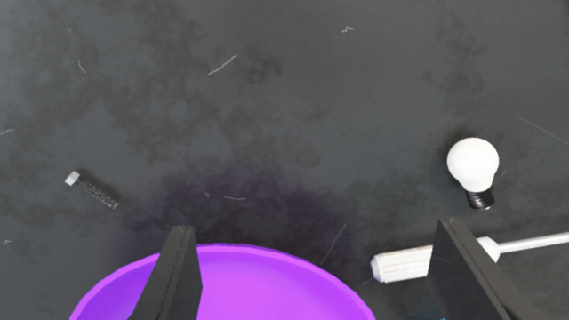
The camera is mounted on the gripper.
The camera depth at the surface at (44, 142) is 180 millimeters.
Along the optical axis, the screwdriver at (420, 257) is offset behind the bulb at (475, 171) by 34 millimeters.
The bolt at (90, 189) is at a depth of 187 millimeters.
The surface at (462, 182) sits 180 millimeters from the camera.
From the lens, the surface at (70, 268) is about 215 millimeters away.
The surface at (167, 231) is at a depth of 205 millimeters.
